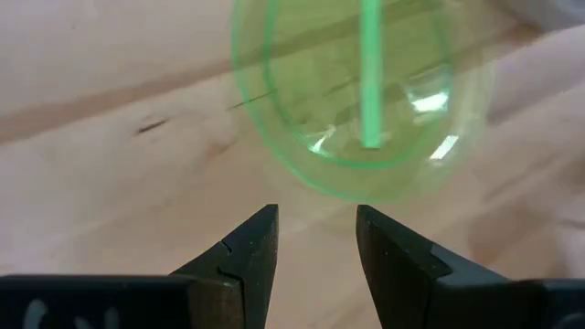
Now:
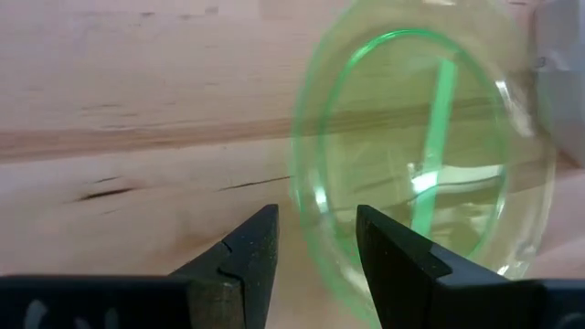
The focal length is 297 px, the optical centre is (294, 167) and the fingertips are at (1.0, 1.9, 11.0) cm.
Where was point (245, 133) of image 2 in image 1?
[229, 68]
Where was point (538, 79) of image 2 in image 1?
out of view
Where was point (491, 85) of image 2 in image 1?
out of view
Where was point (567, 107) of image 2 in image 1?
out of view
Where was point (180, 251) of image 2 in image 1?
[211, 156]
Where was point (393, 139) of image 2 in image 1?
[336, 49]
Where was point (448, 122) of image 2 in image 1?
[381, 26]
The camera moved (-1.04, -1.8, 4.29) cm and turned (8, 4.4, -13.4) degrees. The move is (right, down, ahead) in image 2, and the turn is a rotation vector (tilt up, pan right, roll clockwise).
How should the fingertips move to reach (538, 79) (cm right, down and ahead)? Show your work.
Match in image 1: out of view, so can't triangulate
Depth by eye ≈ 17.1 cm
Right of the camera ≈ 14.3 cm
Down from the camera ≈ -5.1 cm
From the fingertips = (right, down, depth) - fingertips = (14.3, -5.1, 17.1) - (1.0, 1.9, 11.0) = (13.3, -7.0, 6.1) cm
Is that point where the fingertips would close? no
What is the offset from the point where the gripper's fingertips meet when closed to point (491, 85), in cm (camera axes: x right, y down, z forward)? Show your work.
Match in image 1: out of view, so can't triangulate
Depth by eye ≈ 15.5 cm
Right of the camera = (x - centre x) * depth / focal length = (491 - 294) * 15.5 / 297 = 10.3 cm
Down from the camera = (y - centre y) * depth / focal length = (85 - 167) * 15.5 / 297 = -4.3 cm
From the fingertips = (right, down, depth) - fingertips = (10.3, -4.3, 15.5) - (1.0, 1.9, 11.0) = (9.3, -6.2, 4.5) cm
Is that point where the fingertips would close? no
